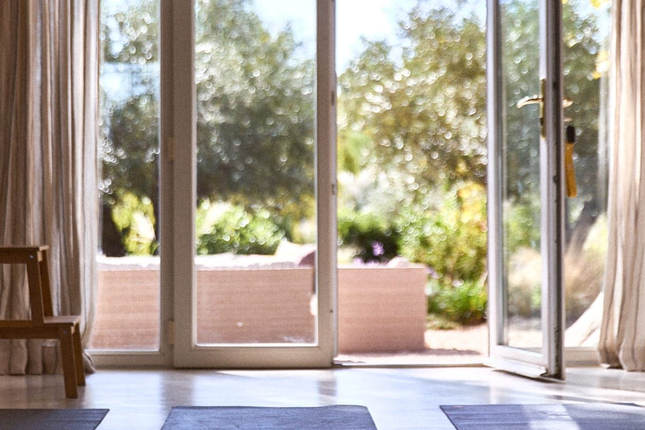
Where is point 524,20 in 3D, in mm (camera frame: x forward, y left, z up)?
(4205, -808, 779)

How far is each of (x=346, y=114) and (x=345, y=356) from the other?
136 inches

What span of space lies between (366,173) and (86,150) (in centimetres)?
442

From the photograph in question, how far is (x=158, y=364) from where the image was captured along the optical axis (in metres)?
4.36

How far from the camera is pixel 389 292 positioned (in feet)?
18.1

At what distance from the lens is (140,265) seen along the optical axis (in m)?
4.39

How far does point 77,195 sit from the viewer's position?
164 inches

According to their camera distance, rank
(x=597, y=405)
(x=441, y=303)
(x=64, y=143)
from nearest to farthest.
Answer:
(x=597, y=405) → (x=64, y=143) → (x=441, y=303)

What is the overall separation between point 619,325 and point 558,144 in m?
0.91

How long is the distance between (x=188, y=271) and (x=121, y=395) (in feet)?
2.61

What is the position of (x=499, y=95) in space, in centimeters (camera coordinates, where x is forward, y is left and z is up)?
(441, -74, 50)

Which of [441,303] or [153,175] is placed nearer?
[153,175]

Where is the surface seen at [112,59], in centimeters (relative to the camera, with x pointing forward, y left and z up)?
(437, 87, 65)

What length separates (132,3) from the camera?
4.38m

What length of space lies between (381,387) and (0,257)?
4.70 feet

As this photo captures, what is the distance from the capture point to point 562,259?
3967 millimetres

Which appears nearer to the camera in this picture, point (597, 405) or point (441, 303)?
point (597, 405)

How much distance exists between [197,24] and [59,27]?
58 cm

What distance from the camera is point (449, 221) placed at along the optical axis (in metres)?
8.12

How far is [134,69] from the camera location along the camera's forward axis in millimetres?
4379

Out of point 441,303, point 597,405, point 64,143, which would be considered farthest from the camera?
point 441,303

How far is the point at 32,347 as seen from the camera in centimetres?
416

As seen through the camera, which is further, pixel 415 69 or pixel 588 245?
pixel 415 69
